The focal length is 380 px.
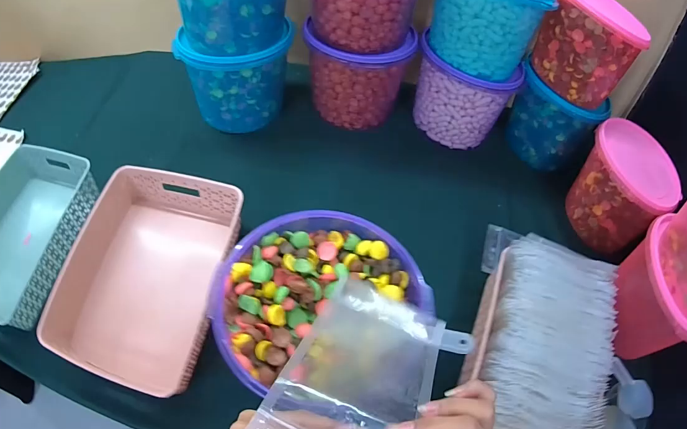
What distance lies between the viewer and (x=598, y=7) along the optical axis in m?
0.447

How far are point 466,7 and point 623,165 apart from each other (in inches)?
14.27

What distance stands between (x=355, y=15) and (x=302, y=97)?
0.969ft

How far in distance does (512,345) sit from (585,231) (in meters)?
0.359

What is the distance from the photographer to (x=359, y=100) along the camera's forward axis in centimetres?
67.3

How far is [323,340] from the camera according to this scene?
1.228 feet

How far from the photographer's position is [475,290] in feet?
1.885

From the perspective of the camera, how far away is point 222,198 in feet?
1.835

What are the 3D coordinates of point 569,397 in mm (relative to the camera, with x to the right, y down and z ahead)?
(307, 235, 395)

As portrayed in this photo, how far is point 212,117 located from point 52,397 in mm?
1132

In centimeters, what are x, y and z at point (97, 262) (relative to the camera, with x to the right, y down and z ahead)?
(-40.0, 8.1, 52.7)

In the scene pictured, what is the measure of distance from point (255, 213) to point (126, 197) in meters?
0.236

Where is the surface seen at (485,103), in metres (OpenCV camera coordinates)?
(0.259, -0.195, 0.629)

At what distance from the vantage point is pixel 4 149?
2.081ft

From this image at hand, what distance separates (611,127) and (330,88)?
52.6 cm

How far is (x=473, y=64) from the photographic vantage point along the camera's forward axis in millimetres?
580

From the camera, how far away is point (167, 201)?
1.915 ft

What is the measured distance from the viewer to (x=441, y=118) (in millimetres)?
693
